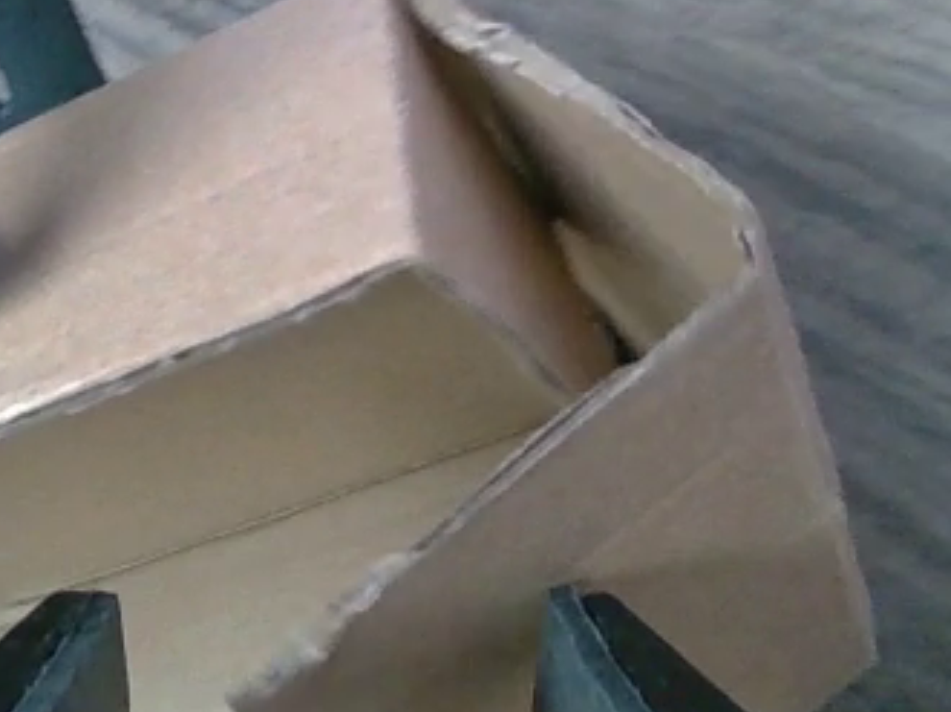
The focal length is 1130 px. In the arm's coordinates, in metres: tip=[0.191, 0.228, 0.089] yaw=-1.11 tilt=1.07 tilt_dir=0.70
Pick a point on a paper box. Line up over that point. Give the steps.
Paper box: at (410, 275)
Where the gripper would land: (330, 659)
Offset right in the picture ≈ 0.016 m
Offset up in the picture ≈ 0.021 m
Picture right, in the arm's axes = (cos(yaw), sin(yaw)) = (cos(-1.11), sin(-1.11)) = (0.445, -0.896)
Picture up, in the arm's axes = (-sin(yaw), cos(yaw)) = (0.896, 0.445)
Move = offset right × picture right + offset up × picture up = 0.016 × (0.445, -0.896) + 0.021 × (0.896, 0.445) = (0.026, -0.005) m
Target = tip + move = (0.191, 0.228) + (0.026, -0.005) = (0.217, 0.223) m
Distance to move = √(0.026² + (-0.005)²) = 0.026 m
Lined up before the move (within 0.02 m)? 0.026 ≥ 0.02, so no
